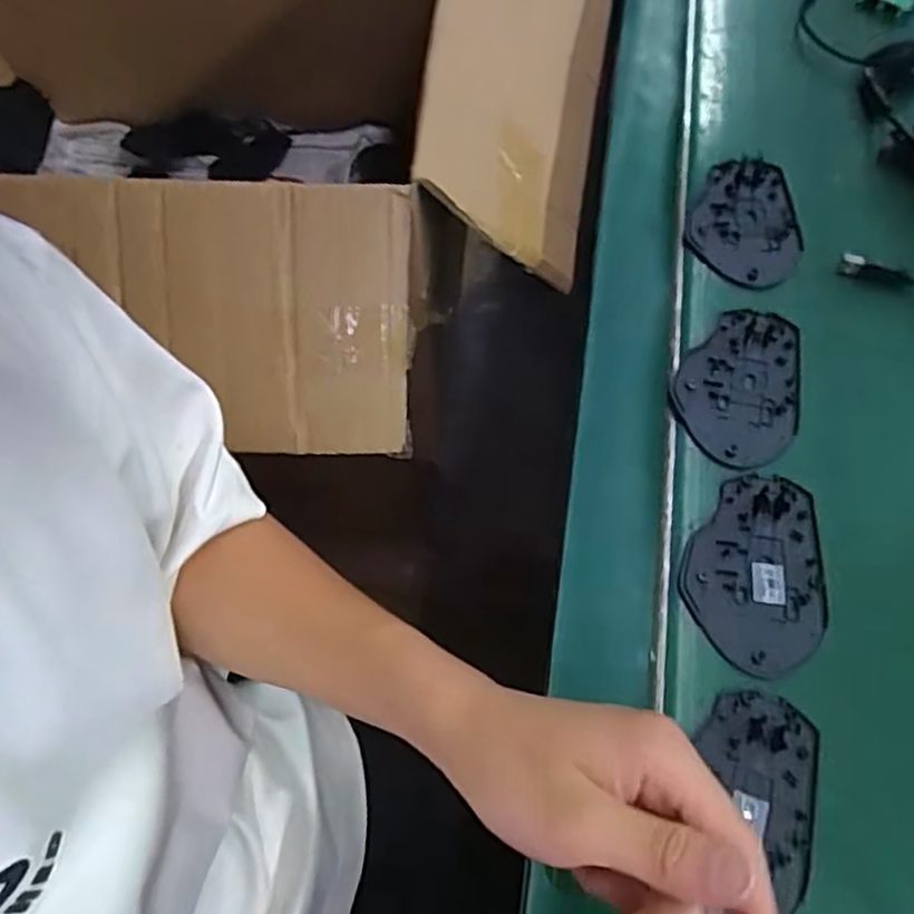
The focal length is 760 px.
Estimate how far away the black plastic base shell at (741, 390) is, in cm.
46.2
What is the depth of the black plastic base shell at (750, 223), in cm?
51.9
